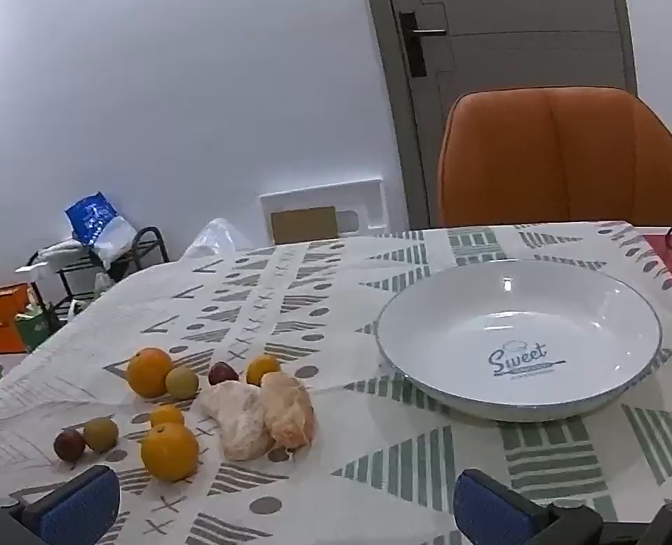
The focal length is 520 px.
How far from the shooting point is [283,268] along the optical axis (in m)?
0.630

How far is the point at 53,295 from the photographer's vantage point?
87.77 inches

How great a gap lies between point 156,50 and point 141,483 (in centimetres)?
188.4

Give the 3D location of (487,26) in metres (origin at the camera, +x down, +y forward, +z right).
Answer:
(-0.845, 1.590, 0.523)

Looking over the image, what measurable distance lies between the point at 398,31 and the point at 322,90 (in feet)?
1.133

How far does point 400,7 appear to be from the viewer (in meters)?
1.622

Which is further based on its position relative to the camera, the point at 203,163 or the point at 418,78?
the point at 203,163

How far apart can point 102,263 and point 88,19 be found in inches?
41.38

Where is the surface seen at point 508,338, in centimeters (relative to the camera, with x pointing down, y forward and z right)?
(4.9, 39.4, 13.6)

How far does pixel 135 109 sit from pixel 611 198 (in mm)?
1739

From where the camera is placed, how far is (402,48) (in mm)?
1678

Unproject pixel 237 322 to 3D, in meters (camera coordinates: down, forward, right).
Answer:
(0.048, 0.504, -0.096)

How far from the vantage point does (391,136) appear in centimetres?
180.8

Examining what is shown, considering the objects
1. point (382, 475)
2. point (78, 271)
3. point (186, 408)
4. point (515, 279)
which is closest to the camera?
point (382, 475)

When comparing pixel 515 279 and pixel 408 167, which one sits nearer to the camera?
pixel 515 279

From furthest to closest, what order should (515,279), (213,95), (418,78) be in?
(213,95)
(418,78)
(515,279)

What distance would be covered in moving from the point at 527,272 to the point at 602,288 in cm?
6.9

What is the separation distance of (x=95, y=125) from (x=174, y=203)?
486mm

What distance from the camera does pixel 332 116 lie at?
5.952 feet

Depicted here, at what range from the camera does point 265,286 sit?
1.919ft

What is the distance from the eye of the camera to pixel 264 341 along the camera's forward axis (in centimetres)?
45.3

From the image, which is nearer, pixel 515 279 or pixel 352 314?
pixel 515 279

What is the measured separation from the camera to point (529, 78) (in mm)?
1632
